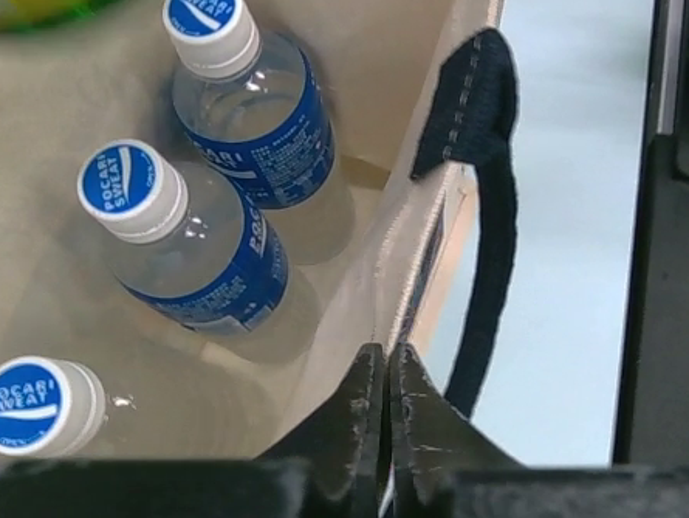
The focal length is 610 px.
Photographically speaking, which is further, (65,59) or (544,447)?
(544,447)

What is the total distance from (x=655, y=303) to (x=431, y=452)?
1.127ft

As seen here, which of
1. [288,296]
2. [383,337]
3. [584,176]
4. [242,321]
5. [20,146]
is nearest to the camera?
[383,337]

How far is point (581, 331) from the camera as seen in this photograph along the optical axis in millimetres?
374

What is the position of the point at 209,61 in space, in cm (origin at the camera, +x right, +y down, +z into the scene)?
(-4.9, -7.2, 22.9)

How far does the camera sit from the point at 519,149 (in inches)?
16.48

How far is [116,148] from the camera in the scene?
0.687 feet

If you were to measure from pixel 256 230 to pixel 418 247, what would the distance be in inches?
4.88

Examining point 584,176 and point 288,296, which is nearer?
point 288,296

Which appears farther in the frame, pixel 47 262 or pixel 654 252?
pixel 654 252

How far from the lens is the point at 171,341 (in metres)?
0.365

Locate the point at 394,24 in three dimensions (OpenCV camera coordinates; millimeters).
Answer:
(20, -93, 243)

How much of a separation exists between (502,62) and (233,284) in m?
0.142

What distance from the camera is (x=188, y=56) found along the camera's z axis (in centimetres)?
22.9

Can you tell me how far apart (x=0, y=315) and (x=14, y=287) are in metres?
0.012

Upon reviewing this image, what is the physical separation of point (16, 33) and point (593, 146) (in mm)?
348

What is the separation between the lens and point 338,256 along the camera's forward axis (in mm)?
401

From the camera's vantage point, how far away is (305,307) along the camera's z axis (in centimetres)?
36.4

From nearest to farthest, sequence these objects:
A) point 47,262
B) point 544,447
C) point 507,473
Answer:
point 507,473, point 47,262, point 544,447

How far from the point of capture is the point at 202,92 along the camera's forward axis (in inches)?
9.85

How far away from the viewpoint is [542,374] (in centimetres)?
36.8

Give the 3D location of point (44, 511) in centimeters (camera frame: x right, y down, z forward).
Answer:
(-1.6, 1.4, 3.4)

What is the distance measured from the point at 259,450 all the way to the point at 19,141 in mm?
218
